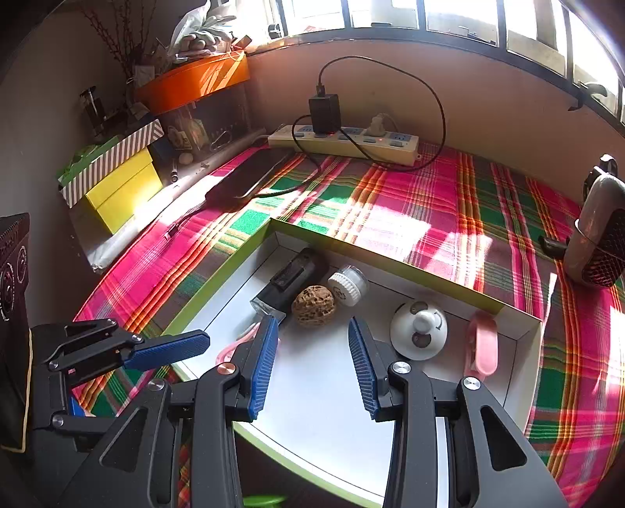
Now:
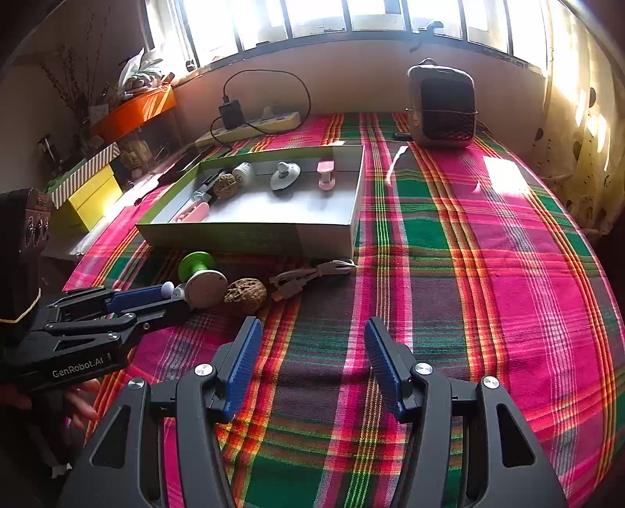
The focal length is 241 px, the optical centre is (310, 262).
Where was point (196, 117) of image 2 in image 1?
[274, 99]
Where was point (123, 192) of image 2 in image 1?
[163, 186]
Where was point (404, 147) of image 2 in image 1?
[554, 278]
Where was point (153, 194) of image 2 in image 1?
[195, 221]
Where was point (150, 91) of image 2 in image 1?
[214, 56]
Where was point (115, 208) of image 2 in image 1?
[147, 208]
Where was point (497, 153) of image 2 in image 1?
[618, 299]
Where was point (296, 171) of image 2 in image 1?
[442, 336]
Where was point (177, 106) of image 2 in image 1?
[250, 80]
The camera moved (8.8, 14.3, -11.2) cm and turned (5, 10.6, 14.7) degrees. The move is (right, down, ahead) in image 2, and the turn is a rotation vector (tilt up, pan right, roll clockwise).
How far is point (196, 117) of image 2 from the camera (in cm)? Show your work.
Match in image 1: (274, 99)
Lens distortion: too large to triangulate
Estimated depth ≈ 56.2 cm
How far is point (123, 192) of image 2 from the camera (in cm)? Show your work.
Match in image 1: (163, 186)
Lens distortion: too large to triangulate
Estimated depth ≈ 45.3 cm
